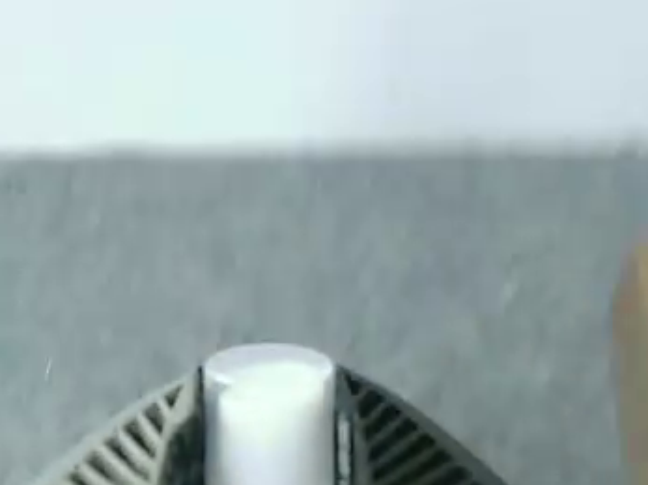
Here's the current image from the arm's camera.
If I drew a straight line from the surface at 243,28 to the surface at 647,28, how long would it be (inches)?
9.0in
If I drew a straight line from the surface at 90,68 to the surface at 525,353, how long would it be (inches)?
11.4in
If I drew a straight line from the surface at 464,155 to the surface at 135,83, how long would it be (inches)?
7.8in
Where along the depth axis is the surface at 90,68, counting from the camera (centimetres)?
48.7cm
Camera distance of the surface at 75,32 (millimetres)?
469mm
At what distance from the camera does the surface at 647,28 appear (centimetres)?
48.4cm
